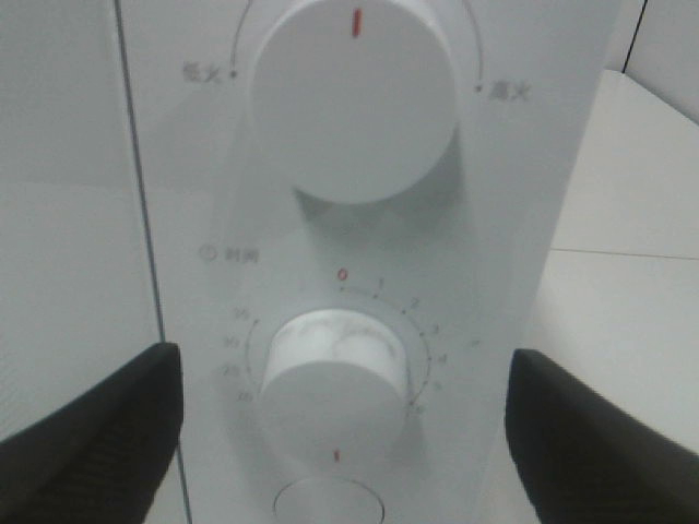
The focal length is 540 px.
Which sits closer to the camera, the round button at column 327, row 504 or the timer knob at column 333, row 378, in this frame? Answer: The timer knob.
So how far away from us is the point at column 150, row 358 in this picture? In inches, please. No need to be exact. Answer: 4 in.
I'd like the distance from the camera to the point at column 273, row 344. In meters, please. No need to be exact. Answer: 0.14 m.
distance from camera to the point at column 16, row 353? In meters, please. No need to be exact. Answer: 0.15 m.
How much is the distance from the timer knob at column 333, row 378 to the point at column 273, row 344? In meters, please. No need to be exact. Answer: 0.02 m.
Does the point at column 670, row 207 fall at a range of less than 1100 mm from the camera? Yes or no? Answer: Yes.
